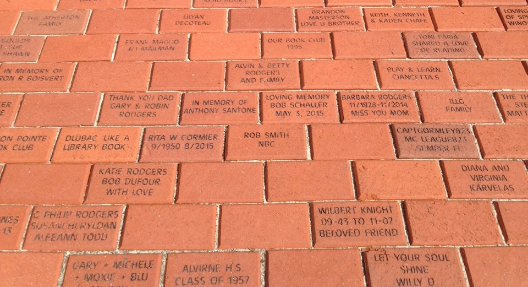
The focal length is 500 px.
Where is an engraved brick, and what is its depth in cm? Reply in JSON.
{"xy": [73, 228], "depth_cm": 106.6}
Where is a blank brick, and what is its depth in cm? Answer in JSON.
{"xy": [452, 223], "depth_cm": 106.7}
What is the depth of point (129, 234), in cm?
106.0
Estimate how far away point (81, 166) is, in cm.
113.6
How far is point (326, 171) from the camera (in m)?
1.12
